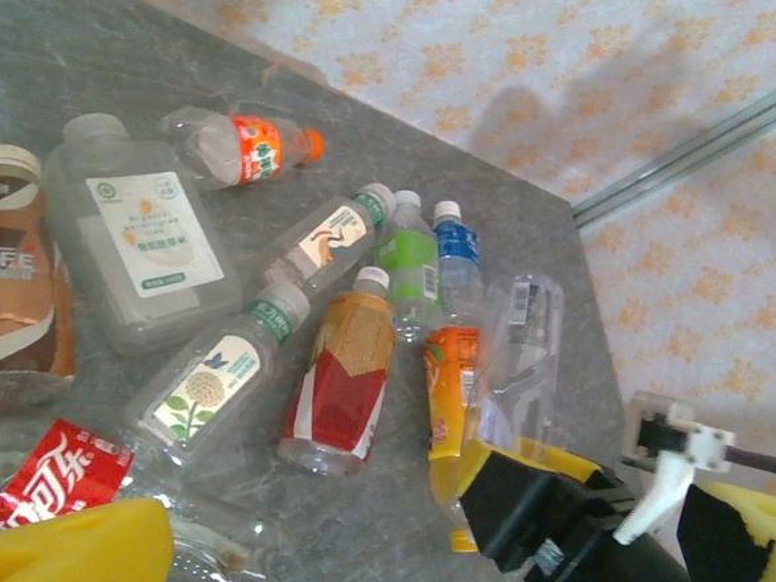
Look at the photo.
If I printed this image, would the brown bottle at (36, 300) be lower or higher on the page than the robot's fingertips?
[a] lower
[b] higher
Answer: [b] higher
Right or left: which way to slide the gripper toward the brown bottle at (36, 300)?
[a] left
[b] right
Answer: [a] left
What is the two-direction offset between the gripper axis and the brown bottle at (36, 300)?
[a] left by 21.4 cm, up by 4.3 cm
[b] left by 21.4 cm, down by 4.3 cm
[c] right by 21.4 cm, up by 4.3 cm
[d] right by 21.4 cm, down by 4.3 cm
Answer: [b] left by 21.4 cm, down by 4.3 cm
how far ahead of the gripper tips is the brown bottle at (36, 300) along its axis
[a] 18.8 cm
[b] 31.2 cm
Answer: [a] 18.8 cm
